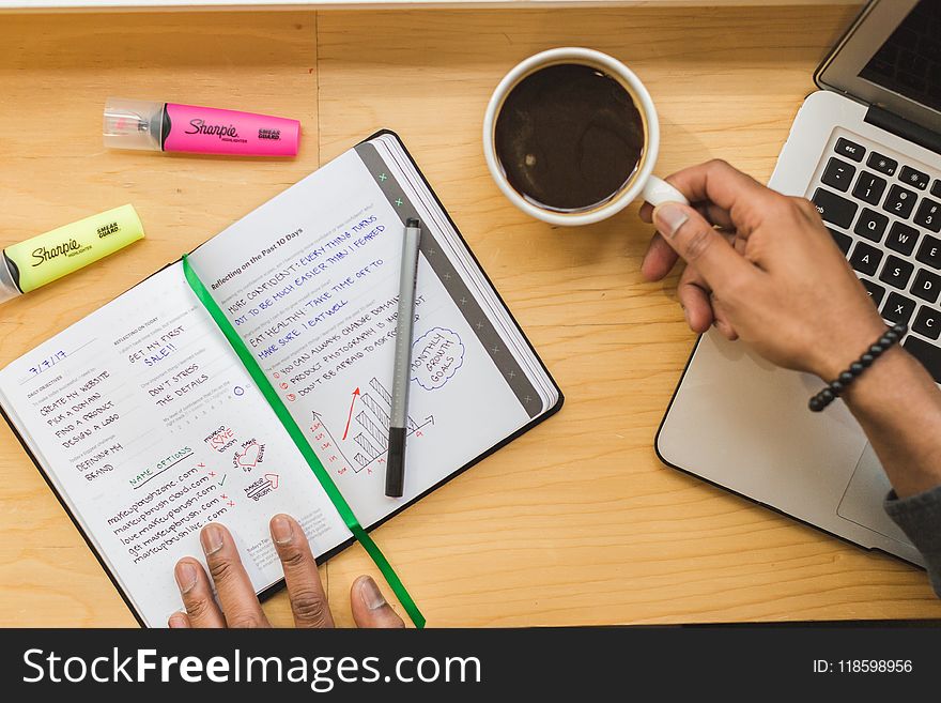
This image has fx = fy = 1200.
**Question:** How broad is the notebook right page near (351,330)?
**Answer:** 12.9 centimeters wide.

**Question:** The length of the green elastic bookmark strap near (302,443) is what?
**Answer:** It measures roughly 26.8 centimeters.

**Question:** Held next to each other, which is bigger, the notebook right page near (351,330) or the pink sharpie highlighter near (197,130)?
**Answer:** I'd go with the notebook right page.

